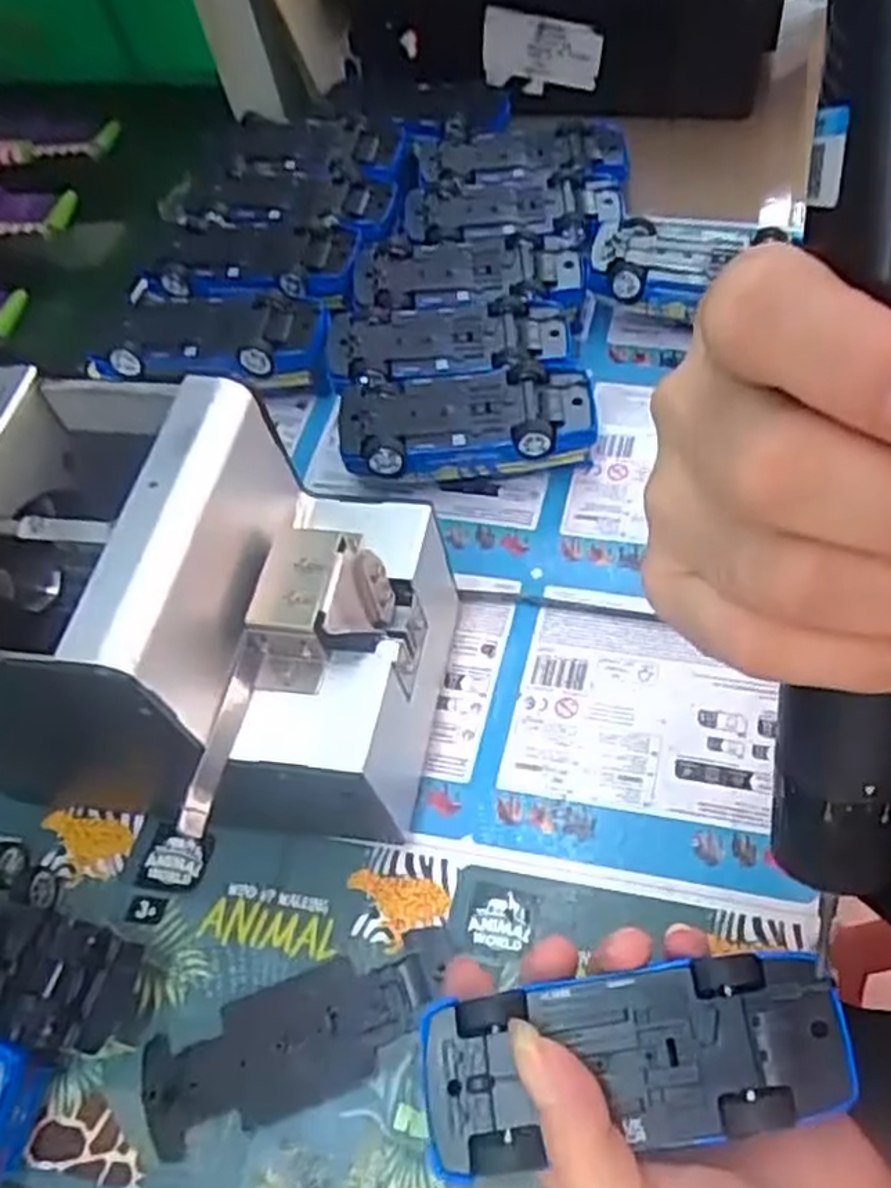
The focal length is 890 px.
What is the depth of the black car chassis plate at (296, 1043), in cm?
34.2
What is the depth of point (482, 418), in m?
0.440
